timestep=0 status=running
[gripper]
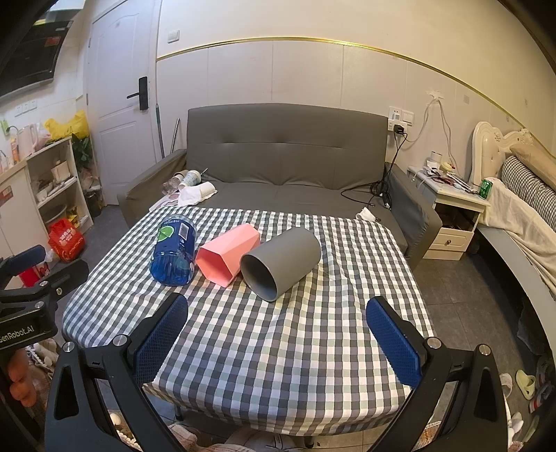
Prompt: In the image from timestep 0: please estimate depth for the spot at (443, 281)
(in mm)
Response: I'd say 940 millimetres.

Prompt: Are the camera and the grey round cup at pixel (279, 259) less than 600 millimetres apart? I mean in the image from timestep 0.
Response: Yes

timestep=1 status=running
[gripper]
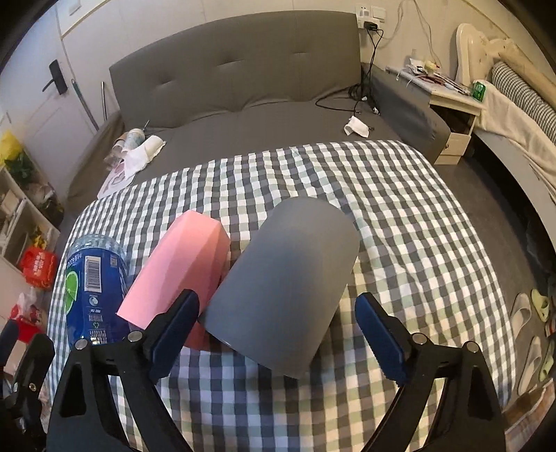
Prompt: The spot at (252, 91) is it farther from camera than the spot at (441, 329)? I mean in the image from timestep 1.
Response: Yes

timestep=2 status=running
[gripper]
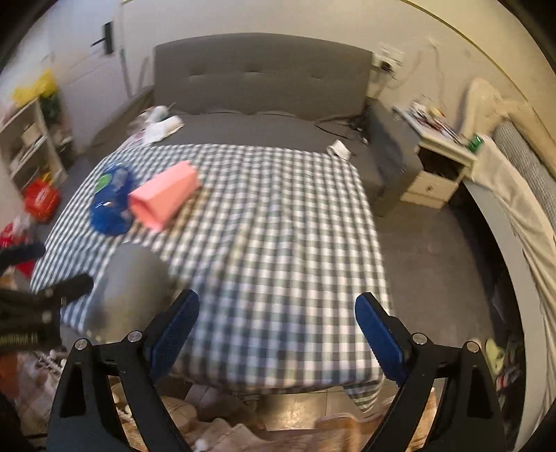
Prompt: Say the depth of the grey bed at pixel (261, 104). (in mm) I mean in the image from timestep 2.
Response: I'd say 936 millimetres.

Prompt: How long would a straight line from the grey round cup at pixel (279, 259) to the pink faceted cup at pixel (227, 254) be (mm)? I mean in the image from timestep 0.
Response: They're about 70 millimetres apart.

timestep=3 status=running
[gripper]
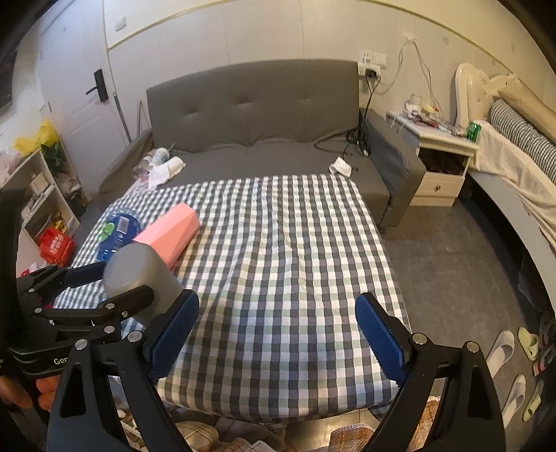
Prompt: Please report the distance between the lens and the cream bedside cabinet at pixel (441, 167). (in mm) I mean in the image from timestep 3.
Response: Close to 1004 millimetres.

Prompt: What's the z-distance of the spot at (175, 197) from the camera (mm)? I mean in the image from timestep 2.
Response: It's 254 millimetres away.

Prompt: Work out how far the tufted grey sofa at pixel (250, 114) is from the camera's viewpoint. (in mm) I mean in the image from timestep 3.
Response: It's about 957 millimetres away.

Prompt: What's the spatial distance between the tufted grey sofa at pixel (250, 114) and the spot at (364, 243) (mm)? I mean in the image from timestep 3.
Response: Estimated: 941 millimetres.

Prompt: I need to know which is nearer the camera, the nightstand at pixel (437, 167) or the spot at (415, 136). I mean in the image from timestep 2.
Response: The closer one is the spot at (415, 136).

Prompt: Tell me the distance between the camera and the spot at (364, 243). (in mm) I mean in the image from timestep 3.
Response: The spot at (364, 243) sits about 288 millimetres away.

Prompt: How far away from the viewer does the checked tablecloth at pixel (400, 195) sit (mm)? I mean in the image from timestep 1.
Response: Estimated at 210 millimetres.

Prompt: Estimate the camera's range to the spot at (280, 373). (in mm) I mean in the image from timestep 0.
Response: 193 millimetres or so.

